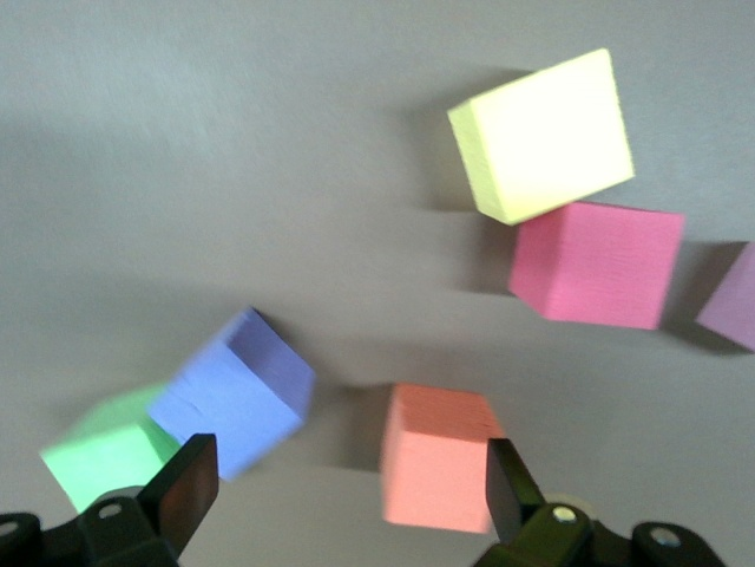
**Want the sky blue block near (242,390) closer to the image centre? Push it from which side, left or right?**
left

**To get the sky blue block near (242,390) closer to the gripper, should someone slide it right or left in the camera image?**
right

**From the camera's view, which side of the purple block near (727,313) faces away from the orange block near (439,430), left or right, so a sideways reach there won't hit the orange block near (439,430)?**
right

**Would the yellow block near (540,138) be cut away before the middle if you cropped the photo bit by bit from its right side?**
yes

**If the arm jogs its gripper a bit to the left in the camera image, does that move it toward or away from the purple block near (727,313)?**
away from

